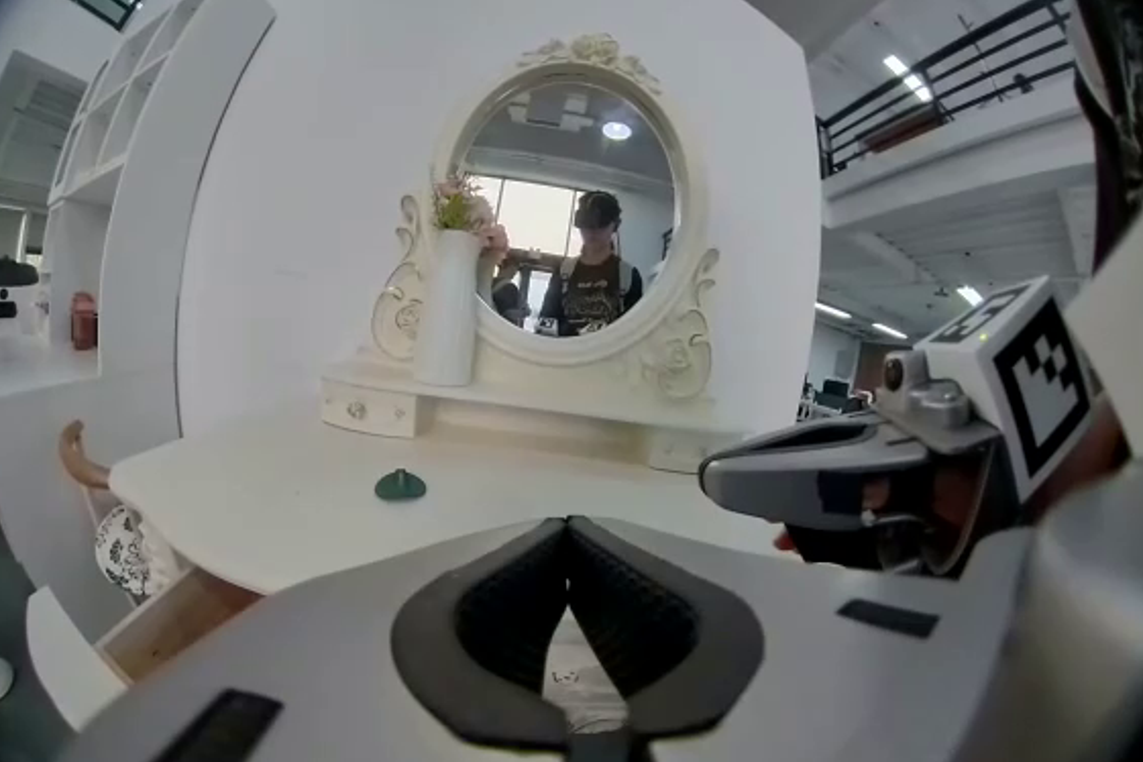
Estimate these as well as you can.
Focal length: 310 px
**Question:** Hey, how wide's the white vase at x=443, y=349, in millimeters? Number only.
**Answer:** 79

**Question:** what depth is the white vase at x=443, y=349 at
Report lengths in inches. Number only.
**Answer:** 17.6

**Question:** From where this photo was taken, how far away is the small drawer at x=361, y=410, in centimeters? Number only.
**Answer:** 42.5

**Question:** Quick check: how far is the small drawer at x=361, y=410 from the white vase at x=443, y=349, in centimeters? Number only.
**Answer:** 16.2

